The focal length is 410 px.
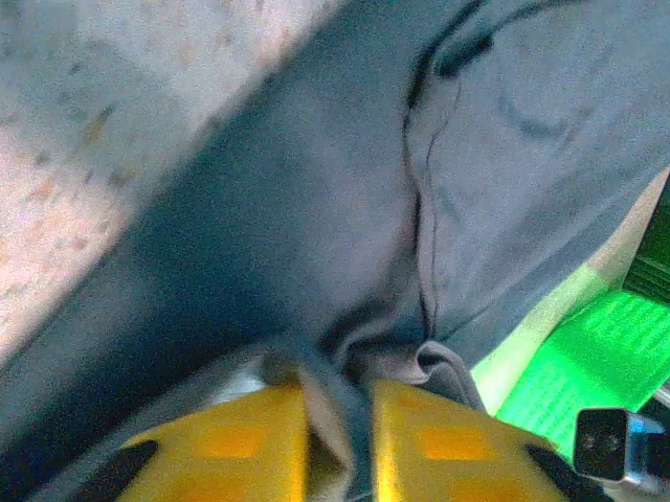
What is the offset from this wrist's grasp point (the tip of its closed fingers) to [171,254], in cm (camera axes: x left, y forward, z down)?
(4.2, 0.7, -3.3)

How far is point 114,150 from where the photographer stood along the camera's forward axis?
0.081 m

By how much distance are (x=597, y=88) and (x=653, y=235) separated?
14.37 inches

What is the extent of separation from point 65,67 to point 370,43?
2.70 inches

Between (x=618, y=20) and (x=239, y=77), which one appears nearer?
(x=239, y=77)

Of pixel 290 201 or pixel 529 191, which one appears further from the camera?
pixel 529 191

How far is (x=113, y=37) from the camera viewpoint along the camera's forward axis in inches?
2.81

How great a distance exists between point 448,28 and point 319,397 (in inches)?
4.20

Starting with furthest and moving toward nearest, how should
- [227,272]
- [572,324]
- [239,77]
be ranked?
1. [572,324]
2. [227,272]
3. [239,77]

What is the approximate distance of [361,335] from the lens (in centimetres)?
16.0

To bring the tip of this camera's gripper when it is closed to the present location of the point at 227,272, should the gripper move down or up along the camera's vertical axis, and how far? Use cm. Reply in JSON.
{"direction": "up", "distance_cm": 2.8}

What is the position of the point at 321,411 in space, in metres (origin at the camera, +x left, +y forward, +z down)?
(0.003, 0.091, 0.036)

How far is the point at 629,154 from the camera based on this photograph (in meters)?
0.221

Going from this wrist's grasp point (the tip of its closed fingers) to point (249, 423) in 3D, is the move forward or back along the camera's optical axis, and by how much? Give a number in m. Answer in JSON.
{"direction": "back", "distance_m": 0.022}

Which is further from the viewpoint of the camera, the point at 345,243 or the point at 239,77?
the point at 345,243

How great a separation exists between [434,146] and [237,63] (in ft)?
0.236

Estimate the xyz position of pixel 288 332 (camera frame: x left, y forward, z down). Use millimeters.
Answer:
(16, 138, 28)

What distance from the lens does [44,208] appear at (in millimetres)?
79

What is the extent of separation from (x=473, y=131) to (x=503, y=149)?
0.021 metres

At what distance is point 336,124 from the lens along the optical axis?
0.110 meters

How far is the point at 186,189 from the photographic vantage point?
3.72 inches

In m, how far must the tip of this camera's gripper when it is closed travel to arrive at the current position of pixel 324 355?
0.061

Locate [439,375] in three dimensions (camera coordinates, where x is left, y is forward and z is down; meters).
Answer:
(-0.046, 0.179, 0.055)

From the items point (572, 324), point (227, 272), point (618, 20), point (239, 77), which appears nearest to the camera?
point (239, 77)

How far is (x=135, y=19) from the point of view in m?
0.072

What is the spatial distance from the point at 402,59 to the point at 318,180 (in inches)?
1.59

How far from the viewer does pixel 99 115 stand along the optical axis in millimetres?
76
